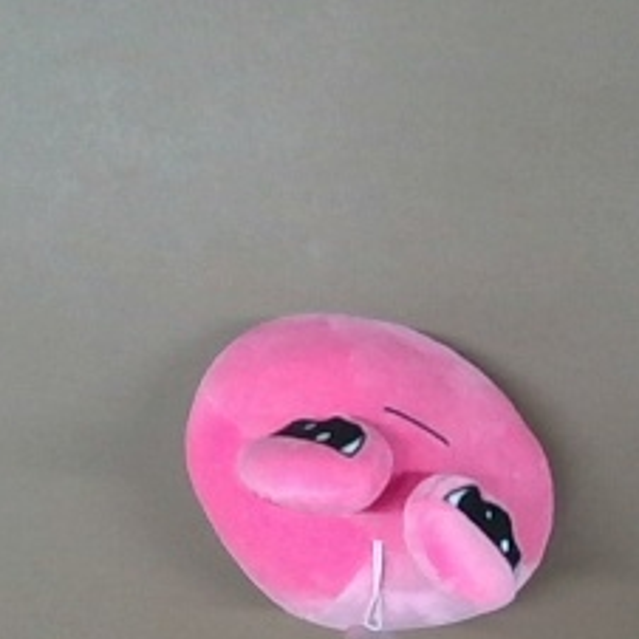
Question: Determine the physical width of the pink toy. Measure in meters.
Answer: 0.175 m

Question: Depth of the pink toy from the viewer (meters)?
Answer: 0.433 m

